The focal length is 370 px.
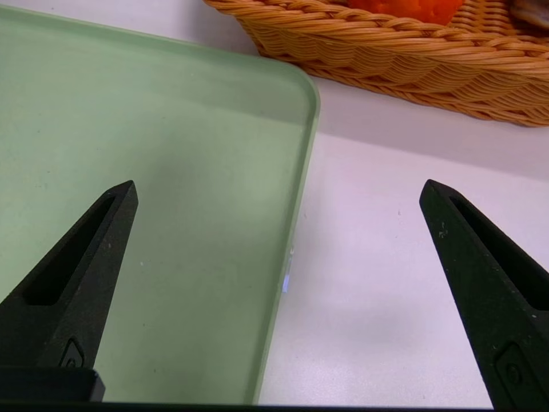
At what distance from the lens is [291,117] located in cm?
26.6

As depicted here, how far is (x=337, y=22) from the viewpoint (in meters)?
0.188

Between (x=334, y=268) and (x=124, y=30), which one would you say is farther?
(x=124, y=30)

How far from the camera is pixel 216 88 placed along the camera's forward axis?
0.269 meters

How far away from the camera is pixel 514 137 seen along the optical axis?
0.910 ft

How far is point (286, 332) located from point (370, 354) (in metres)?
0.051

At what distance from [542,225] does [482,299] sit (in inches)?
8.51

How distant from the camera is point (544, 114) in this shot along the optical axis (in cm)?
25.0

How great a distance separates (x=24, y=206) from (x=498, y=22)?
36.6 cm

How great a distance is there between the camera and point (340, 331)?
225mm

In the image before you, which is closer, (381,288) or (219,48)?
(381,288)

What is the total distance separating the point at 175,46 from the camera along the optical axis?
27.1cm

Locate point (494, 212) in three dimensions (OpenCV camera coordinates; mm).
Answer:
(146, 4, 258)

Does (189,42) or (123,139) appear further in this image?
(189,42)

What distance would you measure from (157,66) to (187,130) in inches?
2.34

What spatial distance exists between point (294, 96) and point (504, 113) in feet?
0.469

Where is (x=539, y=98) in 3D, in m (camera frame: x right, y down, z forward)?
(0.155, -0.063, 0.229)

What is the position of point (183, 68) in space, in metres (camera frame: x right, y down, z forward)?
(-0.068, -0.102, 0.272)

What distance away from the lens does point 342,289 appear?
0.764 ft

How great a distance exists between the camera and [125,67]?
26.9cm

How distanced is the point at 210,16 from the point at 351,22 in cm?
14.7
